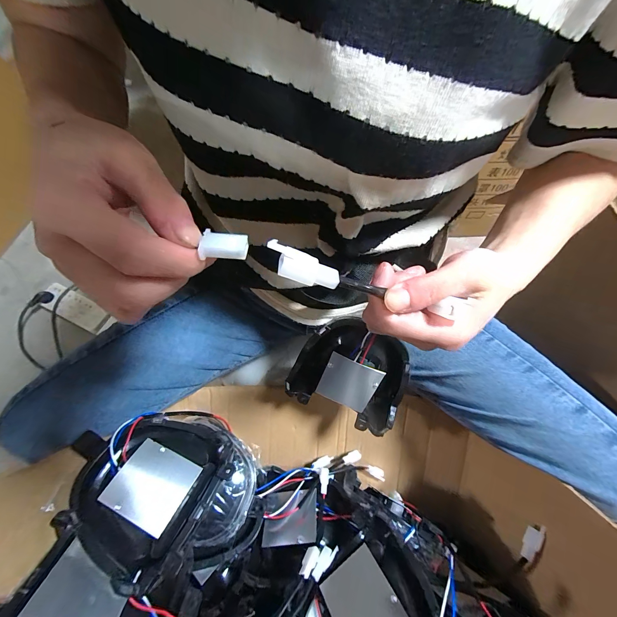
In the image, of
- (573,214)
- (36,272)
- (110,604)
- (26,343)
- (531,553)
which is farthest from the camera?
(36,272)

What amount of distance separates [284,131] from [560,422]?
0.357 metres

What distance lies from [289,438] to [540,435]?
0.322 meters

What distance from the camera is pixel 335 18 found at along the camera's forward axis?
0.402 ft

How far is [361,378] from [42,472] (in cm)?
36.1

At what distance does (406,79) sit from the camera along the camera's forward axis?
0.131m

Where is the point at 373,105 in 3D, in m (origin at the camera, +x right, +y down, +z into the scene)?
(0.031, -0.097, 0.138)

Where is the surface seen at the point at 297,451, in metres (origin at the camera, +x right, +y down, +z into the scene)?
(-0.018, 0.230, 0.462)

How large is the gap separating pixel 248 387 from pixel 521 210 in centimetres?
38.6

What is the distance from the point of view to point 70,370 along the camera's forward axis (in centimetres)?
30.8

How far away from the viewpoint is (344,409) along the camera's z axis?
453 mm

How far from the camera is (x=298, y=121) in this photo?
6.09 inches

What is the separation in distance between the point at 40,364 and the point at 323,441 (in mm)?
872

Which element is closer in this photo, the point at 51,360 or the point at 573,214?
the point at 573,214

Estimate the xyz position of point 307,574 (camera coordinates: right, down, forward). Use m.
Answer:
(-0.001, 0.277, 0.299)

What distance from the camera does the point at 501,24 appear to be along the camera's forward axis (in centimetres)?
11.7

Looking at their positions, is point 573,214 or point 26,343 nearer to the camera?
point 573,214

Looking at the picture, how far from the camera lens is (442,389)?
35.8 centimetres

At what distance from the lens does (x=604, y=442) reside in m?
0.268

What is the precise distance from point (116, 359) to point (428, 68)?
1.228 ft

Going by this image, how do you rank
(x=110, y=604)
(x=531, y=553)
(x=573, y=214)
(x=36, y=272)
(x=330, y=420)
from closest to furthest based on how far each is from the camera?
(x=573, y=214) < (x=110, y=604) < (x=531, y=553) < (x=330, y=420) < (x=36, y=272)

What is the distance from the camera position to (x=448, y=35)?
121 millimetres

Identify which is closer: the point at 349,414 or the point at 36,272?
the point at 349,414
